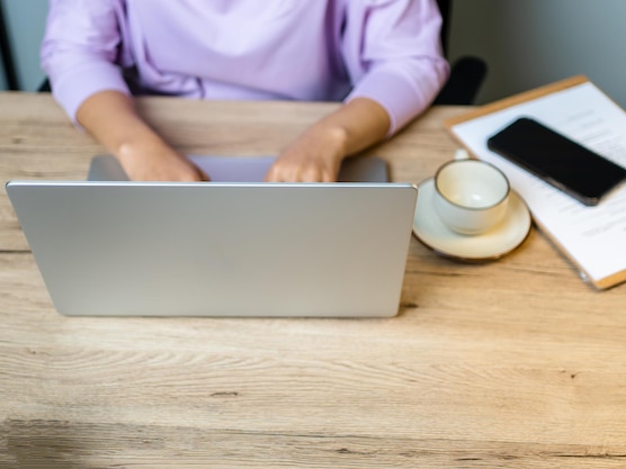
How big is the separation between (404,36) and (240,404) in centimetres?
64

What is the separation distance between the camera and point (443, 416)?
2.17 ft

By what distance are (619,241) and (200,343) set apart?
500mm

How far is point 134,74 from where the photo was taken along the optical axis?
1191mm

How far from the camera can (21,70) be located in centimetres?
197

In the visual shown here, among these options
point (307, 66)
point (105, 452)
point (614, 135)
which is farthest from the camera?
point (307, 66)

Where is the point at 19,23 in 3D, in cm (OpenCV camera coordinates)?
(-80, -58, 187)

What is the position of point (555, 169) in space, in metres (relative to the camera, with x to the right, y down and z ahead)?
(0.31, -0.08, 0.89)

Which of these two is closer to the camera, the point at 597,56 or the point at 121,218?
the point at 121,218

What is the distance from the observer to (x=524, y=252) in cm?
82

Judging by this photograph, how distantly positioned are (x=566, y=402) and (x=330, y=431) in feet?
0.76

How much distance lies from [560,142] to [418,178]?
0.65ft

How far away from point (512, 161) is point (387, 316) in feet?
1.02

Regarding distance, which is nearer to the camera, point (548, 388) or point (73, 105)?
point (548, 388)

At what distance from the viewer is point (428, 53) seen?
1049 mm

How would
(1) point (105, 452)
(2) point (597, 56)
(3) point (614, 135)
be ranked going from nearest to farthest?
1. (1) point (105, 452)
2. (3) point (614, 135)
3. (2) point (597, 56)

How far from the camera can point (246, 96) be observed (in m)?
1.15

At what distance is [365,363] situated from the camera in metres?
0.70

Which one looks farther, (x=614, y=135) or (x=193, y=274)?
(x=614, y=135)

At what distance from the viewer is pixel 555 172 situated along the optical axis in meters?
0.88

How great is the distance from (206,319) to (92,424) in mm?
157

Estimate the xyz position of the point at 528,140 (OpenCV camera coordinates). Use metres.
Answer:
(0.29, -0.13, 0.94)

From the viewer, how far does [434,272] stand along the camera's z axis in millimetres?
795
